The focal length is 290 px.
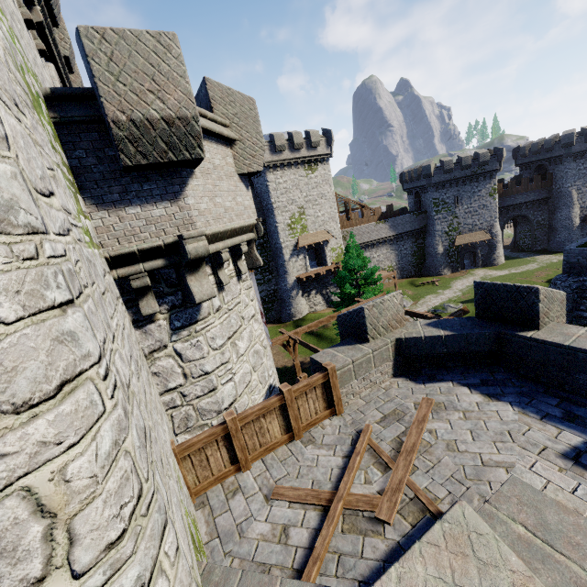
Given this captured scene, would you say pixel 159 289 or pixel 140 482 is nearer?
pixel 140 482

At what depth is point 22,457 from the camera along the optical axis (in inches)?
59.6

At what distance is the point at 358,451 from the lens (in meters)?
5.37

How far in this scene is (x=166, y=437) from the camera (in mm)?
4676

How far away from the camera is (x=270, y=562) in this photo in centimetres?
406

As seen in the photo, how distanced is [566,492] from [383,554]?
2291 millimetres

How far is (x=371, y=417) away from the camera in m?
6.31

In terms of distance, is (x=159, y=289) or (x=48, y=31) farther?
(x=48, y=31)

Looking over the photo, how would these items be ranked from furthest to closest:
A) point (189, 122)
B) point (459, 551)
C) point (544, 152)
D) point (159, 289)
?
point (544, 152) → point (159, 289) → point (189, 122) → point (459, 551)

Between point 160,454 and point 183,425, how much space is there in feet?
11.3

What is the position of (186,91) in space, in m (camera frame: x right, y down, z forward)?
(-1.73, -3.27, 4.74)

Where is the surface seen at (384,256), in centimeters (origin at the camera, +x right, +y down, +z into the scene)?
(1468, -598, 4722)

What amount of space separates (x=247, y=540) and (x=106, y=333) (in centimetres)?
387

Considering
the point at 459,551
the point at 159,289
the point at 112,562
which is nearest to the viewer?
the point at 112,562

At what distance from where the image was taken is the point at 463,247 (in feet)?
154

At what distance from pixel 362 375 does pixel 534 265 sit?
1941 inches

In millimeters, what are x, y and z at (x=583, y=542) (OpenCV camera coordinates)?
(2701, 2317, 2730)

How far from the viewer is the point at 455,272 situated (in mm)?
47156

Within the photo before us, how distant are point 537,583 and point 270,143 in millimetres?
38079

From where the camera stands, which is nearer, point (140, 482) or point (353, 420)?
point (140, 482)

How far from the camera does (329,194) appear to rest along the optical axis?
39.9 meters

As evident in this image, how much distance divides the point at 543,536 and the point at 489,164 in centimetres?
5216

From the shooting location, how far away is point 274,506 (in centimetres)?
482
